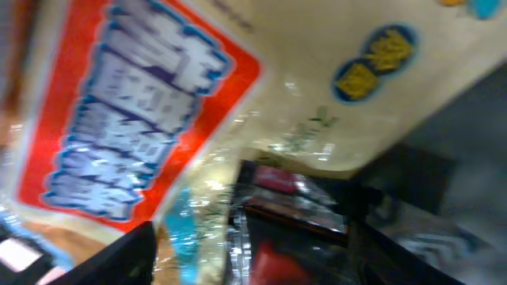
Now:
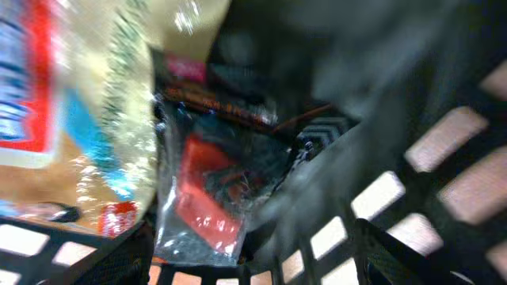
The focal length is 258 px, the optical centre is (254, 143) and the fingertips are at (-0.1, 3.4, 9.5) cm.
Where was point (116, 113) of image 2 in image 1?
[217, 217]
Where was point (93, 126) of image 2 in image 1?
[192, 224]
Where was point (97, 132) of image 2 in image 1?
[193, 231]
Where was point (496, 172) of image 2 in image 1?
out of view
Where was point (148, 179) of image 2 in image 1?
[216, 277]
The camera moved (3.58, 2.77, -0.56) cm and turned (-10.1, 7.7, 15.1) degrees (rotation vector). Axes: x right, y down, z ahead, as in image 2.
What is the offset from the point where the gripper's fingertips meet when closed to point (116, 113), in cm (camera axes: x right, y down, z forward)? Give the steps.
Match in image 1: (217, 217)
Lens distortion: small
With the camera's turn undone = (217, 217) rotated by (10.1, -7.7, -15.1) degrees = (198, 183)
Shift in x = 198 - 116 = 82 px
Pixels from centre = 198 - 254 = -56 px
Depth = (focal length * move right - pixels from centre * move ahead) / shift = (258 * 3.58 - (-56) * (-0.56)) / 82 = (923.64 - 31.36) / 82 = 892.28 / 82 = 10.9 cm
Right of the camera = (x - centre x) * depth / focal length = (116 - 254) * 10.9 / 258 = -5.8 cm
Down from the camera = (y - centre y) * depth / focal length = (113 - 143) * 10.9 / 258 = -1.3 cm
From the fingertips = (right, down, depth) - fingertips = (-5.8, -1.3, 10.9) - (-0.1, 3.4, 9.5) = (-5.7, -4.7, 1.4) cm
Is that point where the fingertips would close? no
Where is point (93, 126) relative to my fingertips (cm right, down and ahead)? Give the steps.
Match in image 1: (192, 224)
Lens distortion: small
With the camera's turn undone = (192, 224) rotated by (10.1, -7.7, -15.1) degrees = (175, 196)
Shift in x = 175 - 93 = 82 px
Pixels from centre = 175 - 254 = -79 px
Depth = (focal length * move right - pixels from centre * move ahead) / shift = (258 * 3.58 - (-79) * (-0.56)) / 82 = (923.64 - 44.24) / 82 = 879.4 / 82 = 10.7 cm
Right of the camera = (x - centre x) * depth / focal length = (93 - 254) * 10.7 / 258 = -6.7 cm
Down from the camera = (y - centre y) * depth / focal length = (126 - 143) * 10.7 / 258 = -0.7 cm
From the fingertips = (right, down, depth) - fingertips = (-6.7, -0.7, 10.7) - (-0.1, 3.4, 9.5) = (-6.6, -4.1, 1.2) cm
Is that point where the fingertips would close? no
